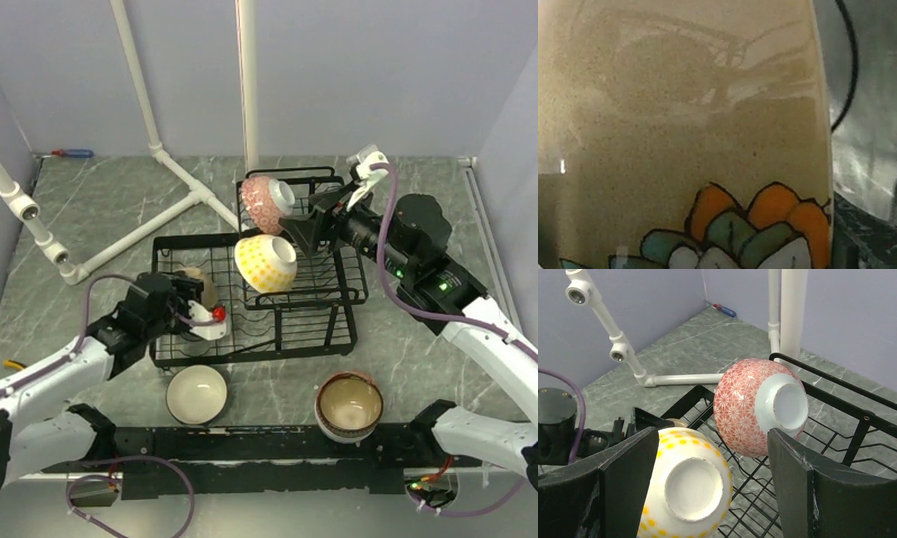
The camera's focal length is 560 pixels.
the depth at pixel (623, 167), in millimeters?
94 millimetres
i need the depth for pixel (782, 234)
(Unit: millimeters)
94 millimetres
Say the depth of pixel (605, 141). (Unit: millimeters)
95 millimetres
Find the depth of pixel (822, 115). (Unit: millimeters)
91 millimetres
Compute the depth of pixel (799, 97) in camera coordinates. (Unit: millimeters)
90 millimetres
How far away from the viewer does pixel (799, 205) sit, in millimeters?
93 millimetres
